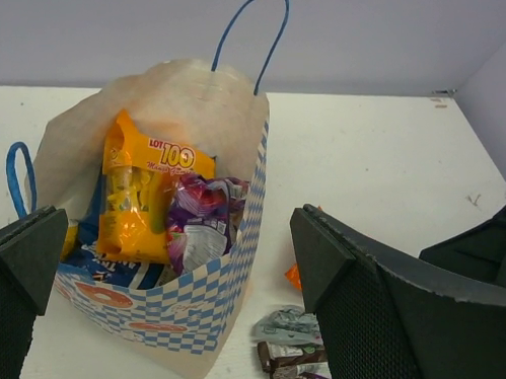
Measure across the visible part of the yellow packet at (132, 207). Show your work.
True size ≈ 15.4 cm
Edges: (107, 258), (167, 141)
Apparent size = √((167 − 107)² + (258 − 141)²) = 131 px
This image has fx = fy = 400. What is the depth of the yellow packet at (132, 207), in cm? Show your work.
Depth = focal length × true size ÷ apparent size = 400 × 15.4 ÷ 131 = 47.0 cm
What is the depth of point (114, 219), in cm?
43.5
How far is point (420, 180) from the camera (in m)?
0.726
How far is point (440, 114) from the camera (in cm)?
83.7
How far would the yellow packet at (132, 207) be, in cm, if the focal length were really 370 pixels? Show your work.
Depth = focal length × true size ÷ apparent size = 370 × 15.4 ÷ 131 = 43.5 cm
